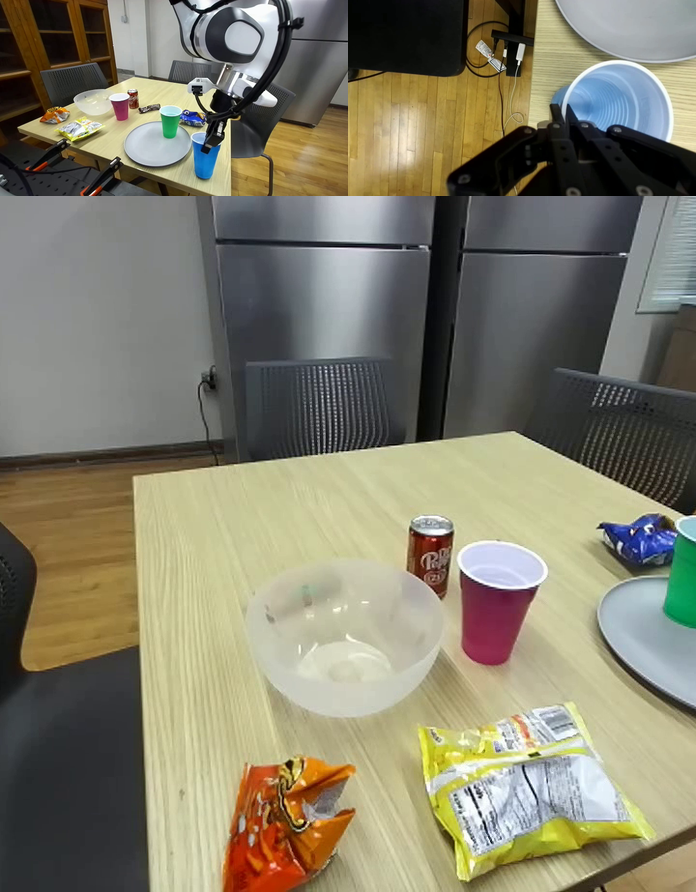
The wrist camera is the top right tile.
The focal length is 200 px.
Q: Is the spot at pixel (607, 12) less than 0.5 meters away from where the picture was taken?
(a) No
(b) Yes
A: (b)
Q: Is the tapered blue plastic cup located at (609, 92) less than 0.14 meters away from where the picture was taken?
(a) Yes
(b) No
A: (b)
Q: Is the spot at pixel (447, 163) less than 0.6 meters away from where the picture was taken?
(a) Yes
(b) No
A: (b)
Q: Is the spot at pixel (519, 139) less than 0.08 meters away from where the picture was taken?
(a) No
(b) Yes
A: (a)
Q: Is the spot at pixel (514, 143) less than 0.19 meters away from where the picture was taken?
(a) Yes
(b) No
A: (a)
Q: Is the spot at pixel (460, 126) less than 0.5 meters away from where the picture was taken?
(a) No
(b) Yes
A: (a)
